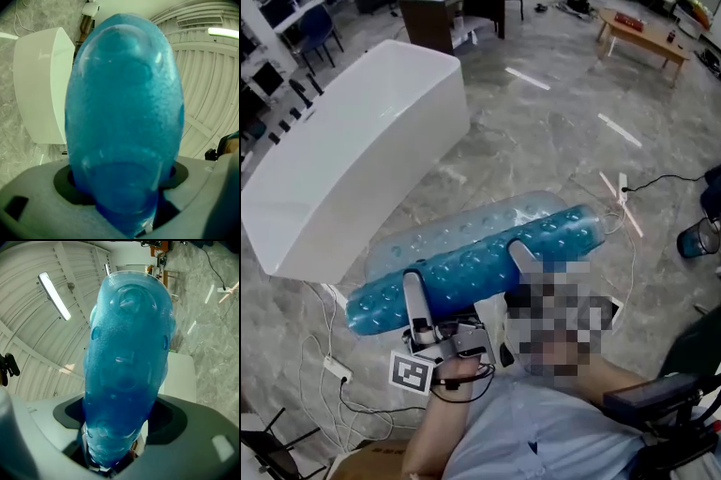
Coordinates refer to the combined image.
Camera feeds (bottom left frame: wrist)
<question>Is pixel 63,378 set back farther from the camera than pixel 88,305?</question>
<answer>No</answer>
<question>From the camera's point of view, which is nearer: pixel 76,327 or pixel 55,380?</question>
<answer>Looks like pixel 55,380.</answer>
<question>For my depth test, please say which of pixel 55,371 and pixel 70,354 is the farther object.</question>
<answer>Looks like pixel 70,354.</answer>
